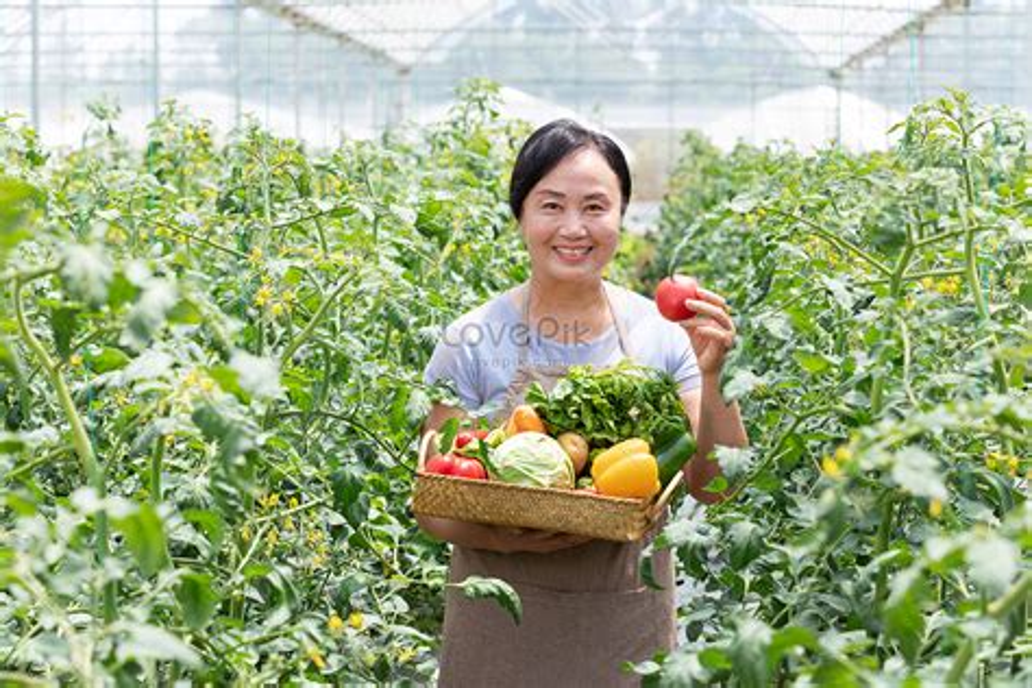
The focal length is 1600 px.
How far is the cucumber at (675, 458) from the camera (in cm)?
259.6
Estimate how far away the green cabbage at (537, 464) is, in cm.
249.2
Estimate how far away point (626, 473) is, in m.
2.439
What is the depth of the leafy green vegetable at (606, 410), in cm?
267.0
